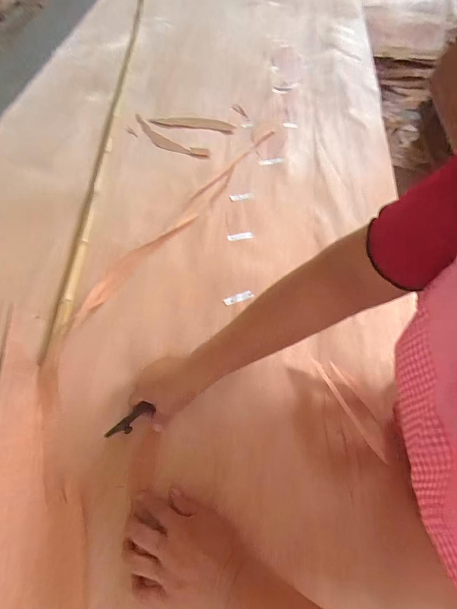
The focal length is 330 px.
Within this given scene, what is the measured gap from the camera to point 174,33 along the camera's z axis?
3.215ft

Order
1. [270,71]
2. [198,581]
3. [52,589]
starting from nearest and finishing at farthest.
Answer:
1. [198,581]
2. [52,589]
3. [270,71]

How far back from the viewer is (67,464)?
41.8 centimetres

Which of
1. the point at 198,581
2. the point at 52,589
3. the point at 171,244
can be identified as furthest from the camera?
the point at 171,244

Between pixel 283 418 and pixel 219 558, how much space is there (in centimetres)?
17.4

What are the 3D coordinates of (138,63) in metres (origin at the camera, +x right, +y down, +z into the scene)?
(-0.300, -0.804, 1.101)

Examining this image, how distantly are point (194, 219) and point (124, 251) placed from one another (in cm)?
14.1

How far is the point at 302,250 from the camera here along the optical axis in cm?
60.2

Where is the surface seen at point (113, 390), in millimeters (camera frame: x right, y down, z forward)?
(-163, 121, 467)

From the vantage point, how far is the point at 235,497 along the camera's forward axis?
0.403 m

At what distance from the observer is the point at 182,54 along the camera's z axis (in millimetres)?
1015

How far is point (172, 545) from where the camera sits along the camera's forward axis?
34.3 cm

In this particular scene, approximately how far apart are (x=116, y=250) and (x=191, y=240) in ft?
0.448

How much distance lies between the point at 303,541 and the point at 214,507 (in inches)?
4.30

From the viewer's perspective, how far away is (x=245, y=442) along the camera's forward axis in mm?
435

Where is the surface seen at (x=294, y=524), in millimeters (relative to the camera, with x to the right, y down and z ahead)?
(79, 262, 393)

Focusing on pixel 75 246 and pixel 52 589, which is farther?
pixel 75 246

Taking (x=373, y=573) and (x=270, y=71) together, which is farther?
(x=270, y=71)

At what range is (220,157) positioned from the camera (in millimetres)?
743

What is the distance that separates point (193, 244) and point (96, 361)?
0.261 metres

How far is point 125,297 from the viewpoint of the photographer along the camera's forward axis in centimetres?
53.3

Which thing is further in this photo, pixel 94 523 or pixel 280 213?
pixel 280 213

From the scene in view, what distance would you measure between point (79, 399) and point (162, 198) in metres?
0.404
